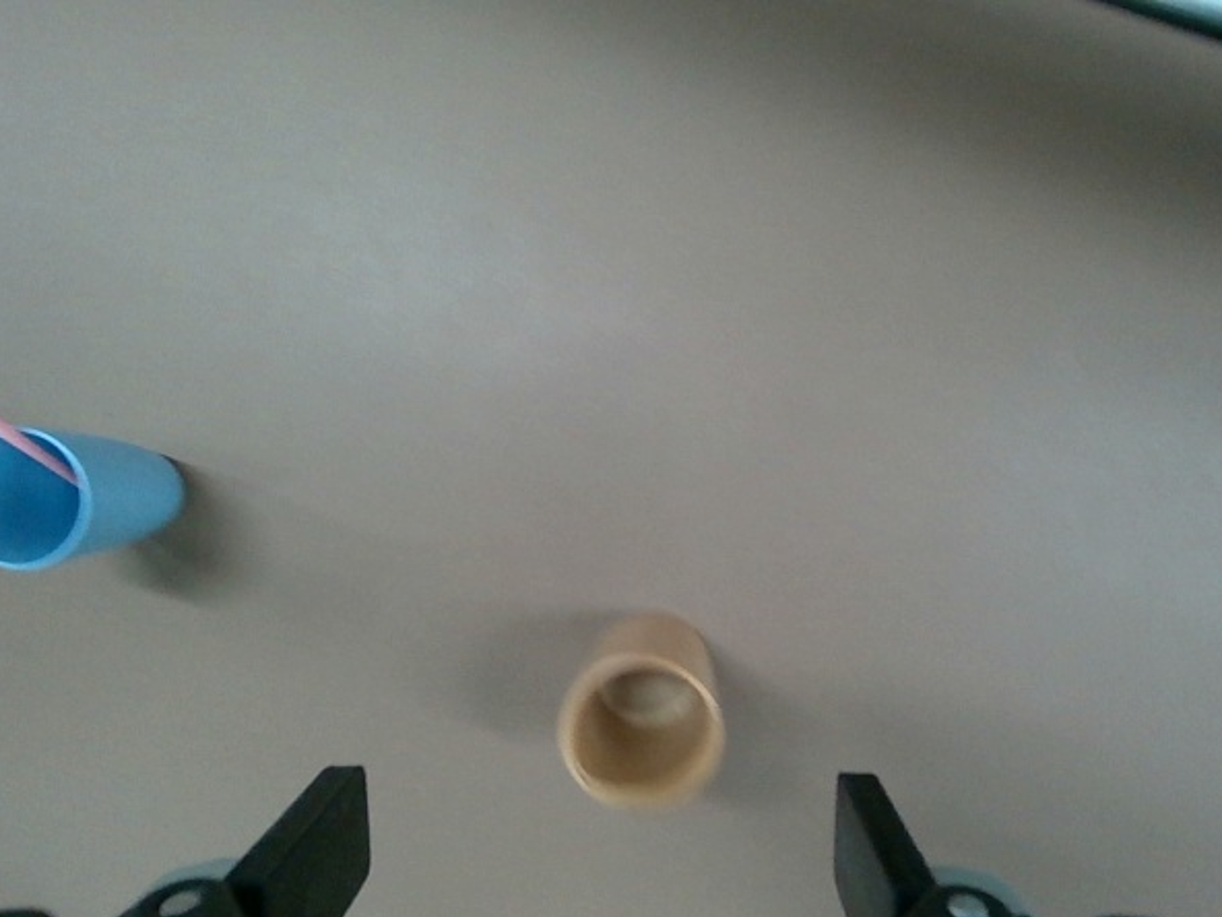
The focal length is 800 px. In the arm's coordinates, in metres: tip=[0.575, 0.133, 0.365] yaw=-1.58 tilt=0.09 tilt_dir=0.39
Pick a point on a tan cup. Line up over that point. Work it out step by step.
Tan cup: at (640, 713)
Where the gripper would land: (661, 573)
Gap right in the image: about -0.014 m
Gap up in the image: about -0.089 m
Image right, in the arm's axes = (cos(yaw), sin(yaw)) = (cos(-1.58), sin(-1.58)) = (-0.009, -1.000)
Image up, in the arm's axes = (-sin(yaw), cos(yaw)) = (1.000, -0.009)
Move = gap right * image right + gap up * image up = -0.014 * (-0.009, -1.000) + (-0.089) * (1.000, -0.009) = (-0.089, 0.015) m
New position = tip + move = (0.575, 0.133) + (-0.089, 0.015) = (0.486, 0.148) m
Distance to move = sqrt((-0.089)^2 + 0.015^2) = 0.090 m
Lined up already (within 0.02 m)? 0.090 >= 0.02, so no
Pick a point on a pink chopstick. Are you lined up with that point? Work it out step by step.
Pink chopstick: at (7, 432)
Where the gripper would land: (661, 573)
Gap right in the image: about -0.346 m
Gap up in the image: about 0.092 m
Image right, in the arm's axes = (cos(yaw), sin(yaw)) = (cos(-1.58), sin(-1.58)) = (-0.009, -1.000)
Image up, in the arm's axes = (-sin(yaw), cos(yaw)) = (1.000, -0.009)
Move = gap right * image right + gap up * image up = -0.346 * (-0.009, -1.000) + 0.092 * (1.000, -0.009) = (0.095, 0.345) m
New position = tip + move = (0.575, 0.133) + (0.095, 0.345) = (0.670, 0.478) m
Distance to move = sqrt(0.095^2 + 0.345^2) = 0.358 m
Lined up (within 0.02 m)? 0.358 >= 0.02, so no
